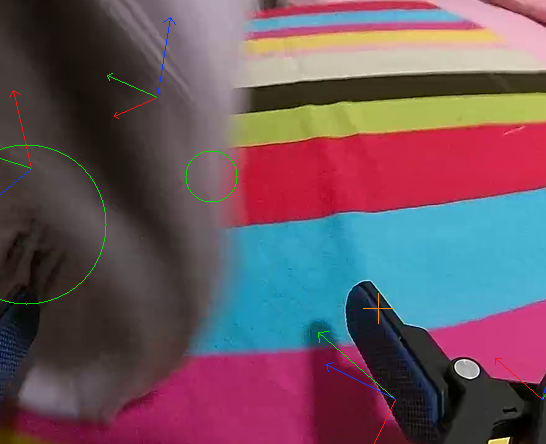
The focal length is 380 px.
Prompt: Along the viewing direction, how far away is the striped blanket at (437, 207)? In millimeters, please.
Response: 167mm

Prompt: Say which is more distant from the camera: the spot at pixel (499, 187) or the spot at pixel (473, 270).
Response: The spot at pixel (499, 187)

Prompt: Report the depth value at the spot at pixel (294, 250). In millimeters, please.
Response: 157mm

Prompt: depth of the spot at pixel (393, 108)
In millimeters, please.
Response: 236mm

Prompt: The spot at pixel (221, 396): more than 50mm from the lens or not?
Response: Yes

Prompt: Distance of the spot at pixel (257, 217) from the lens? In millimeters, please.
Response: 174mm

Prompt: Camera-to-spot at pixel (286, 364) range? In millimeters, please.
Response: 121mm

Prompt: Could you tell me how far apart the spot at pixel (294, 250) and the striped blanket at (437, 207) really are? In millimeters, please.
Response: 71mm

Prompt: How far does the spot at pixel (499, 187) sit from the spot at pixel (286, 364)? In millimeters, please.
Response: 137mm

